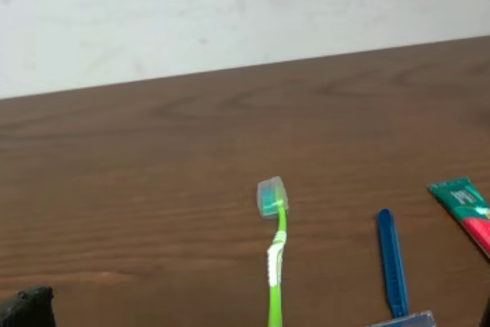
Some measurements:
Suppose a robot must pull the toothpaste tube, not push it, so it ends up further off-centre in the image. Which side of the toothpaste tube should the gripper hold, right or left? Right.
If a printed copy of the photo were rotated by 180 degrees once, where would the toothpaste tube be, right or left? Left.
